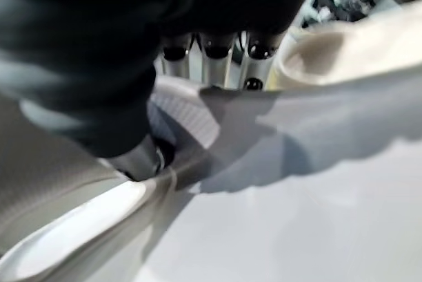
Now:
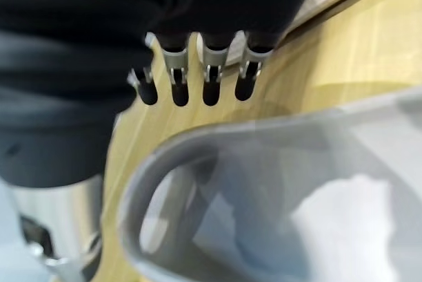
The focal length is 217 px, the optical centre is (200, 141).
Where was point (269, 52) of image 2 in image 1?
on the gripper
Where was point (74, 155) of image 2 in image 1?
on the gripper
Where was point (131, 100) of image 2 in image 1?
on the gripper
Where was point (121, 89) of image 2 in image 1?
on the gripper
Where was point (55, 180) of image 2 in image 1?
on the gripper
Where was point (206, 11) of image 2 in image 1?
on the gripper
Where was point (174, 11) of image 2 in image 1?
on the gripper
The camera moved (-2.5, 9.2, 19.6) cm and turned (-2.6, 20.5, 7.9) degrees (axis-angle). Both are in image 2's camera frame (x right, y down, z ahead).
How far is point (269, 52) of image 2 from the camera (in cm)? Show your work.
Same point in image 1: it moves with the camera, so can't triangulate
Depth by eye ≈ 11.4 cm
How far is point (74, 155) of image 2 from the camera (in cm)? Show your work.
Same point in image 1: it moves with the camera, so can't triangulate
Depth by eye ≈ 6.1 cm
